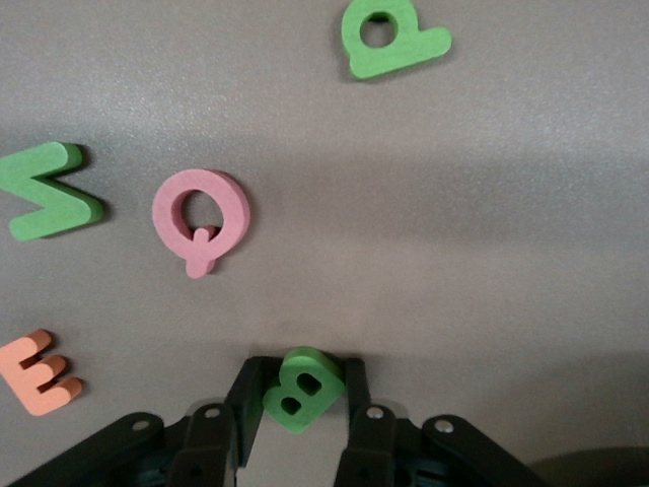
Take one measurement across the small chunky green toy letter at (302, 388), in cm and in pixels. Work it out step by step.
Real span: about 2.4 cm
Edges: (280, 369), (325, 409)
Apparent span = sqrt((325 - 280)^2 + (409 - 369)^2) = 60 px
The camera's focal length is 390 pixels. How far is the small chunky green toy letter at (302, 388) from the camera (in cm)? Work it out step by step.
Depth = focal length * real span / apparent span = 390 * 2.4 / 60 = 15.6 cm
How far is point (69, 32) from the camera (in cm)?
13.2
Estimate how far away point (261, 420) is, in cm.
16.3
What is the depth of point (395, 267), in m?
0.146
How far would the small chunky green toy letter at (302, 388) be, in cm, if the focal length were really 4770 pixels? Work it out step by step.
Depth = focal length * real span / apparent span = 4770 * 2.4 / 60 = 190.8 cm
